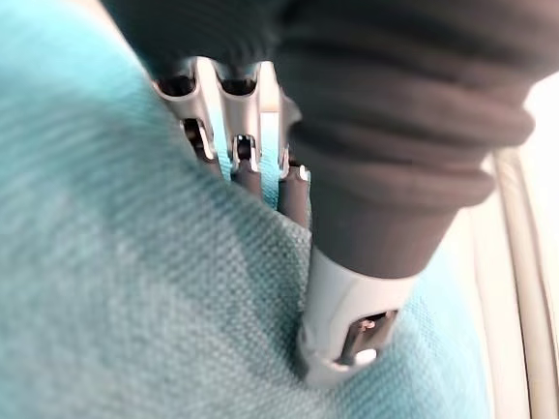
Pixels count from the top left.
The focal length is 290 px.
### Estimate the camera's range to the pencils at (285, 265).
can't see any pencils

### Find the depth of the spot at (423, 256).
7.0 centimetres

### dist the teal cushion at (124, 276) to the spot at (332, 370)?
6.8 centimetres

